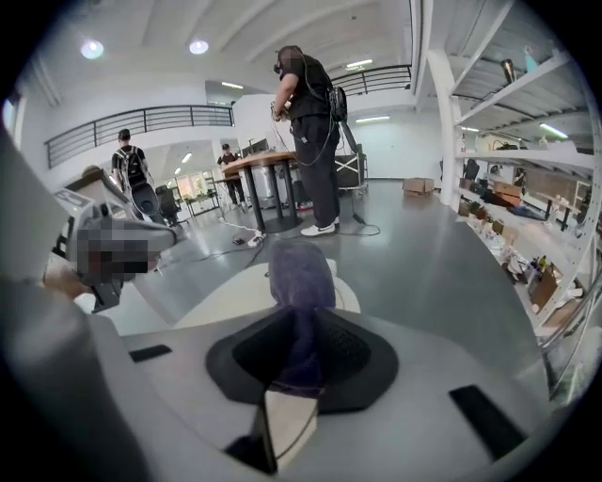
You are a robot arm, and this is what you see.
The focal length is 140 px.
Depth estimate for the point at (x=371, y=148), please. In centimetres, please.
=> 426.4 cm
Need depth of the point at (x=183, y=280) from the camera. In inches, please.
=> 36.0 in
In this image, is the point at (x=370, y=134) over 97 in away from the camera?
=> Yes
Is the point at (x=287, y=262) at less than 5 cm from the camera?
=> No
